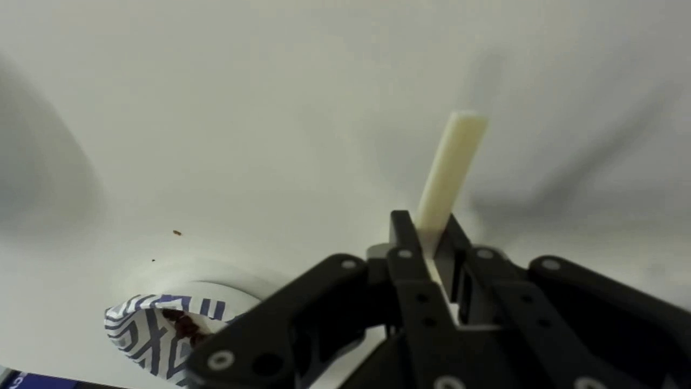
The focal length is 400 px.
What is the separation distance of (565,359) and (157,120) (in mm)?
183

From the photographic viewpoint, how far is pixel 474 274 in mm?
118

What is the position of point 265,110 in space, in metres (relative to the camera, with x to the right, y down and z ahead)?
(-0.036, -0.037, 0.171)

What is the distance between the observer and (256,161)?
191 millimetres

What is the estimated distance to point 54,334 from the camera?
390mm

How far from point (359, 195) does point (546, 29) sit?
102 mm

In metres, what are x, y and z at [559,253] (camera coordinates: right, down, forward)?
(0.104, 0.028, 0.195)

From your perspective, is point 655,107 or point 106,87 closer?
point 655,107

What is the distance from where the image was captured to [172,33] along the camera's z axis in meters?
0.155

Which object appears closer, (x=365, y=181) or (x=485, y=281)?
(x=485, y=281)

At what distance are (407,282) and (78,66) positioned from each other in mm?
170

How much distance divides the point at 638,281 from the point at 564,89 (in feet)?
0.391

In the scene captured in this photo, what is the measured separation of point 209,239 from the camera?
0.240m

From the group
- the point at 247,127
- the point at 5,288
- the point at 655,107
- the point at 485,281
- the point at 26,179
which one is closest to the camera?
the point at 485,281

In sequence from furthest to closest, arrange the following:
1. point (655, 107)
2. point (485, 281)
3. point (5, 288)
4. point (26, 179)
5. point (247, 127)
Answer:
point (5, 288)
point (26, 179)
point (247, 127)
point (655, 107)
point (485, 281)

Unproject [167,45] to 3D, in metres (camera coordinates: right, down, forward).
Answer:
(-0.072, -0.060, 0.159)

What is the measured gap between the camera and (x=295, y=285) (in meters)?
0.110

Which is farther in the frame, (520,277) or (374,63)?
(374,63)

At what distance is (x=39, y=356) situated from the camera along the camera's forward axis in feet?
1.459

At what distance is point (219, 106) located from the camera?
174 millimetres

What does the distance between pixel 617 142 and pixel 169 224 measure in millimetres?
231

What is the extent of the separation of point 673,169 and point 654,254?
51 millimetres

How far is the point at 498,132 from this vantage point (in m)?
0.158
